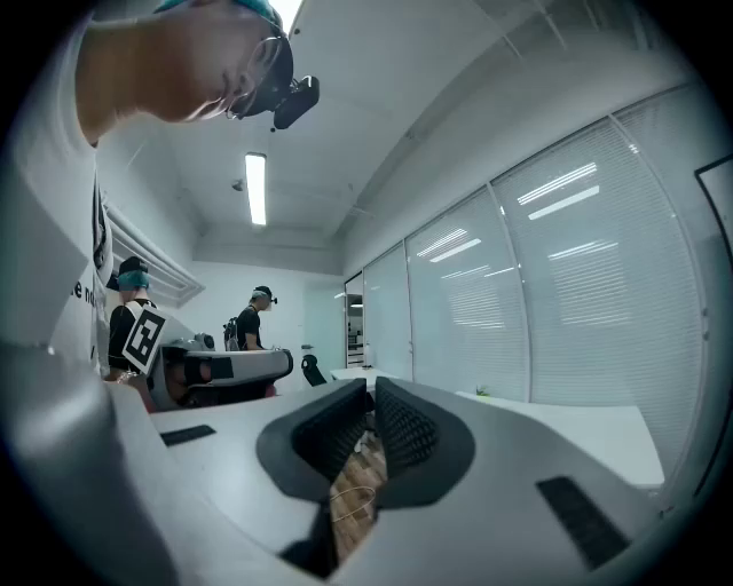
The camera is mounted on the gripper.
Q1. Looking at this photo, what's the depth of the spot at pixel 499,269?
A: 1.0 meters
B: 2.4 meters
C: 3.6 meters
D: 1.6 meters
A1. A

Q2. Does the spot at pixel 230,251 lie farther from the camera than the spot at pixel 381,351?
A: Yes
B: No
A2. A

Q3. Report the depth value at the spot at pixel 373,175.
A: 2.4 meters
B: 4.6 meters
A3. A

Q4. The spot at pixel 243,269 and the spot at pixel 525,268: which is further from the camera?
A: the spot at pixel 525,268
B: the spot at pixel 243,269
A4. B

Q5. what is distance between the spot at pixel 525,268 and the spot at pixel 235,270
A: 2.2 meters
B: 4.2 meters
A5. B

